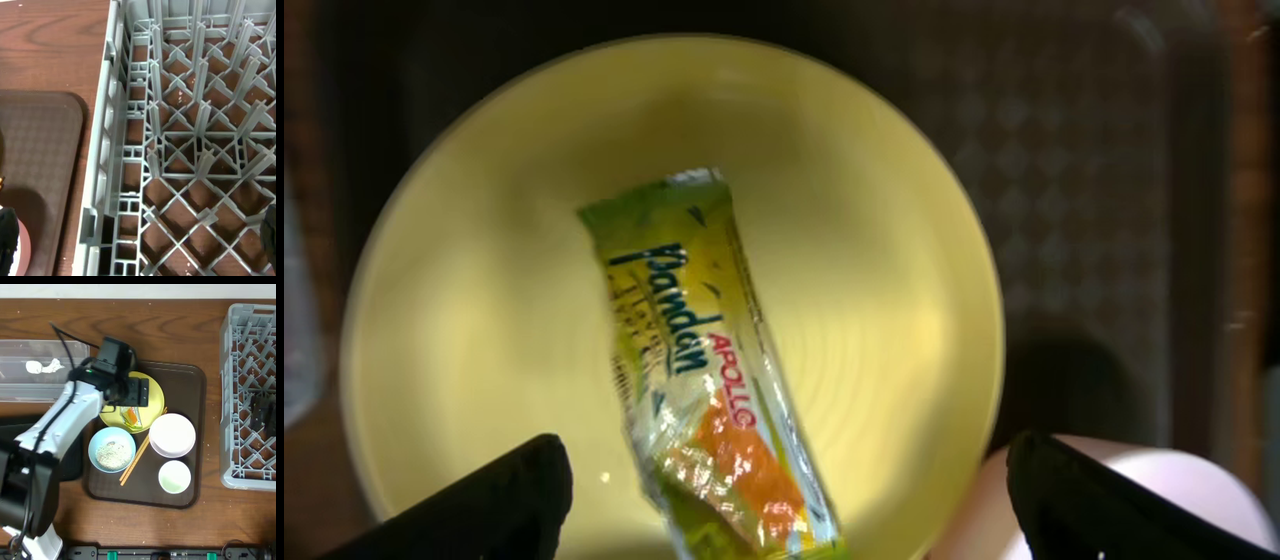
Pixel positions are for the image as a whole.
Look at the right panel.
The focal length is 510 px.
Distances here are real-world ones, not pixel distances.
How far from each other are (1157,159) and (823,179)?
5.85 inches

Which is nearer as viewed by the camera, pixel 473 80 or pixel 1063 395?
pixel 473 80

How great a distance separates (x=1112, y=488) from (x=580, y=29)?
0.168 meters

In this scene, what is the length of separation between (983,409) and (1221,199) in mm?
149

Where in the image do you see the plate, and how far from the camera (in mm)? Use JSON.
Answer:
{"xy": [890, 296], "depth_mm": 175}

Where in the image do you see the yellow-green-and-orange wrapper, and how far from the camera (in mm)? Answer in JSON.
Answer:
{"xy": [691, 373], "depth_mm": 154}

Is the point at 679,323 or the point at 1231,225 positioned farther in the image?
the point at 1231,225

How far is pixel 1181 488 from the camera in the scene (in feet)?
0.549

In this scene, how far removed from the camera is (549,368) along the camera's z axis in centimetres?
15.1

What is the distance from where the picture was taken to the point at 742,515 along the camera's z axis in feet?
0.518

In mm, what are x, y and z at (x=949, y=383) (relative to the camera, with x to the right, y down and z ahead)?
(57, 36, 178)

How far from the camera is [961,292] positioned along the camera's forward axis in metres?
0.170

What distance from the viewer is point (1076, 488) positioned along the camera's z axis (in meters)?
0.072

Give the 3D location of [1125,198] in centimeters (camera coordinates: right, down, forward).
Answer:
(13.8, -3.4, 20.3)

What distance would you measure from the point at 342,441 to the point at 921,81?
0.697 feet

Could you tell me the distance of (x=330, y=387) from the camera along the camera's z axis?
0.140 meters

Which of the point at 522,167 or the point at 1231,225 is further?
the point at 1231,225

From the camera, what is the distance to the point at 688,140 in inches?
5.95

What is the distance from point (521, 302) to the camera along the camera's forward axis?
0.482 ft
